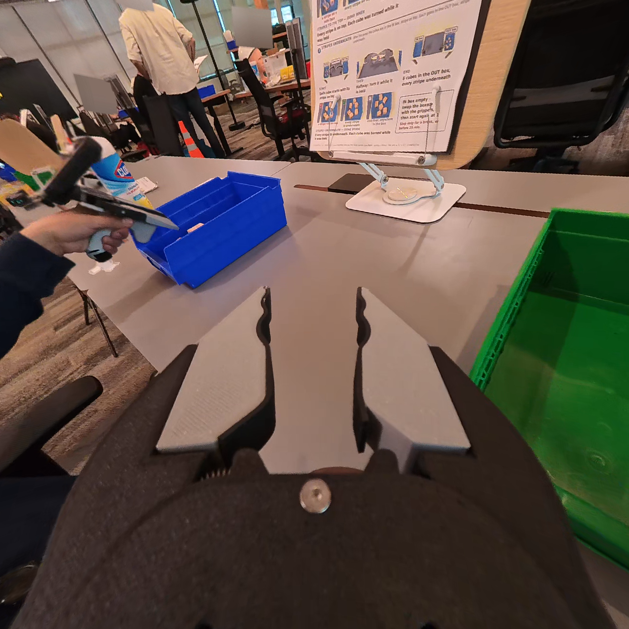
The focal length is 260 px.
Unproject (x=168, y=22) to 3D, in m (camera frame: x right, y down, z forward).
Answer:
(-1.434, -2.870, 2.594)

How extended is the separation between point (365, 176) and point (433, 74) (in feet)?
1.189

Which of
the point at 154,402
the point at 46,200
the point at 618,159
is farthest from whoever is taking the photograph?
the point at 618,159

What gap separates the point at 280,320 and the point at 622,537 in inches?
14.70

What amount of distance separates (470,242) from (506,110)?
1718mm

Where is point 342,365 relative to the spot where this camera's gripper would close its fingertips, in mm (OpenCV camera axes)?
(37, 80, 186)

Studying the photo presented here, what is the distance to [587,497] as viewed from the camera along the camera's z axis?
209 millimetres

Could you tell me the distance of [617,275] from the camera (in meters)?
0.299

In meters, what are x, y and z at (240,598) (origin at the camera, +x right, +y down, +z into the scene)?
(-0.011, 0.041, 0.038)

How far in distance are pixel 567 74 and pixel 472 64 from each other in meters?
1.659

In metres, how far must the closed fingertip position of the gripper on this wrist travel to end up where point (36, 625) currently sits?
0.135

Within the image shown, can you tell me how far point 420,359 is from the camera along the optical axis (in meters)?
0.087

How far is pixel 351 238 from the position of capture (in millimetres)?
534

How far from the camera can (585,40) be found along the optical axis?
3.896 feet

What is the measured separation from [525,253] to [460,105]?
0.233 meters

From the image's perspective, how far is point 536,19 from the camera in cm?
121.0

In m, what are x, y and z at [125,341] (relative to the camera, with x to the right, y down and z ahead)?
(-1.196, 0.173, 1.671)

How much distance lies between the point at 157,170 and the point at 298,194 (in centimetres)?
101.1

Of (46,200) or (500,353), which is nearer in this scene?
(500,353)

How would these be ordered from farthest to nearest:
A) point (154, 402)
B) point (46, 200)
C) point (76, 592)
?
point (46, 200) → point (154, 402) → point (76, 592)

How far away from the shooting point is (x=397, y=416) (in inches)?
2.70

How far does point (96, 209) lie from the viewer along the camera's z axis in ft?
1.510

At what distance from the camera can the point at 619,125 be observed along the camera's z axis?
222.8 centimetres

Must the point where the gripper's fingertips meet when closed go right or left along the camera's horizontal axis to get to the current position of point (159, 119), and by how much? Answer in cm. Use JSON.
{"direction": "left", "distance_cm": 119.5}

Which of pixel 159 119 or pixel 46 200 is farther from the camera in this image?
pixel 159 119

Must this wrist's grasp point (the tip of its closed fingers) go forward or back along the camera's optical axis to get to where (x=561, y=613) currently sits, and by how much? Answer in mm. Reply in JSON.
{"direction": "back", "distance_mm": 115}

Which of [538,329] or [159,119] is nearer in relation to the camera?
[538,329]
